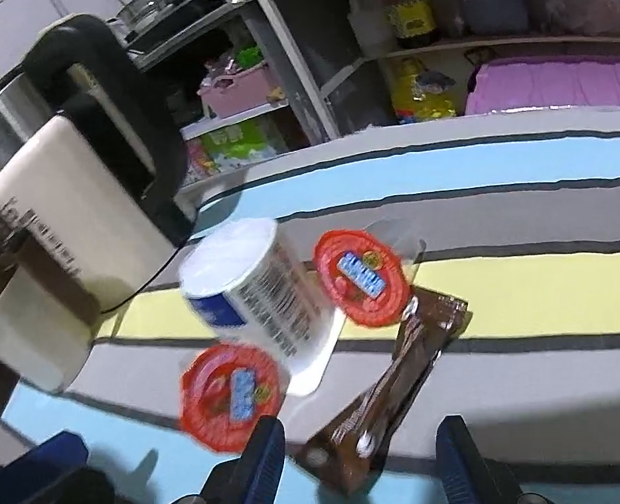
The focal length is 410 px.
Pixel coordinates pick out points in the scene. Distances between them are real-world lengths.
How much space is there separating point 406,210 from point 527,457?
6.07 inches

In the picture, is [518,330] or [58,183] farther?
[58,183]

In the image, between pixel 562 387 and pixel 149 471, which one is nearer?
pixel 562 387

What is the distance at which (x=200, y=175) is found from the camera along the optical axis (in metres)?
1.323

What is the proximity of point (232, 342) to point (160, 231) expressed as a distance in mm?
196

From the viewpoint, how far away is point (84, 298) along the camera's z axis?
0.886 ft

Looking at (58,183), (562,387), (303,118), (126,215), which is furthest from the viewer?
(303,118)

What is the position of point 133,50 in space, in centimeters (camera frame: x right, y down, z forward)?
(-49.7, -58.0, 96.9)

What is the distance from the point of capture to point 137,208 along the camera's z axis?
0.312m

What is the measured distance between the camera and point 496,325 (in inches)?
5.94

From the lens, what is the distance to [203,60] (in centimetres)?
103.2

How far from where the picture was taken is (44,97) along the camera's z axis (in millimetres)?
260

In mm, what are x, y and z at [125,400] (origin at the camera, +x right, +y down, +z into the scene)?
(-119, 88, 228)

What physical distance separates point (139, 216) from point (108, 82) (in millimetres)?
116

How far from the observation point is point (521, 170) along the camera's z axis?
0.697ft

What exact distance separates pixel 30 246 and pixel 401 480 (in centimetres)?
26.6

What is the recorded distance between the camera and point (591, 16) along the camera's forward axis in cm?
63.7

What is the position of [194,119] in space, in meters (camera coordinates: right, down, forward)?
(-0.347, -0.401, 1.145)

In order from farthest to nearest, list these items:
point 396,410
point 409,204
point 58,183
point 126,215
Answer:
point 126,215
point 58,183
point 409,204
point 396,410

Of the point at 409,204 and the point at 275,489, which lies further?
the point at 409,204

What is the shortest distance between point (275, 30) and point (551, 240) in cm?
79.8

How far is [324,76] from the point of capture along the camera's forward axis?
927 mm

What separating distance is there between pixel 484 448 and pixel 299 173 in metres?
0.247
